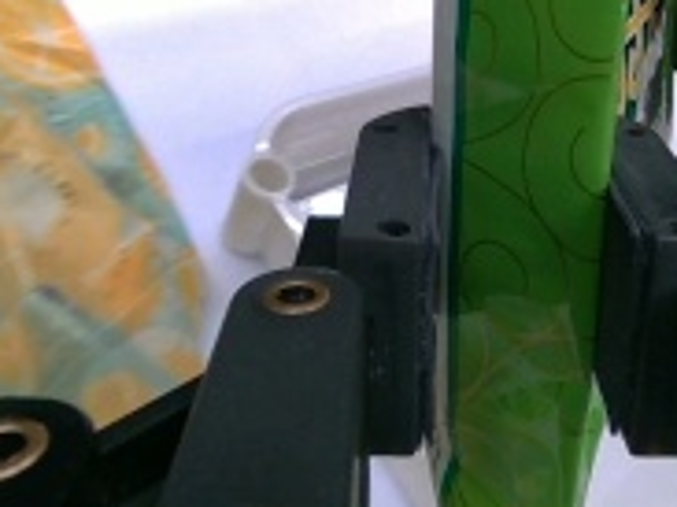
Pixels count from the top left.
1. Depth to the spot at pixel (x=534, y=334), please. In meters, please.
Its depth is about 0.094 m.
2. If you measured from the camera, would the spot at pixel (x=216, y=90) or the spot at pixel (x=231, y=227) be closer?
The spot at pixel (x=231, y=227) is closer to the camera.
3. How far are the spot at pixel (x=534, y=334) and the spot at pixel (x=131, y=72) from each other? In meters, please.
~0.242 m
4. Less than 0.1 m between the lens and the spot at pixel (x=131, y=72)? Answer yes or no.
No.
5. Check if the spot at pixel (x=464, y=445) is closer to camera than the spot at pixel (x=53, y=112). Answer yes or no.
Yes.
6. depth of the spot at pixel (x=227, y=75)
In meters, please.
It's roughly 0.314 m from the lens.
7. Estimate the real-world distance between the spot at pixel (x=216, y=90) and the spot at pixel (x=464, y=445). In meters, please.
I'd say 0.234 m.
